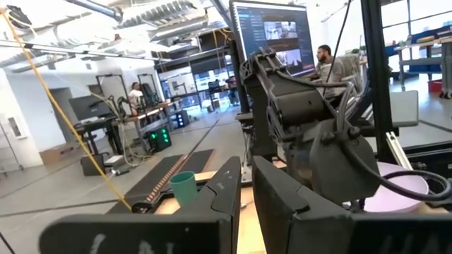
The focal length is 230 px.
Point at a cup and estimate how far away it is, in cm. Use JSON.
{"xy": [182, 182], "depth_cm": 67.1}
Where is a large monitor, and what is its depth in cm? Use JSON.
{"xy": [270, 25], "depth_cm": 124.4}
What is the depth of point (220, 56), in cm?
619.1
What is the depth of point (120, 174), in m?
4.099
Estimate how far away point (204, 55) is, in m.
6.191
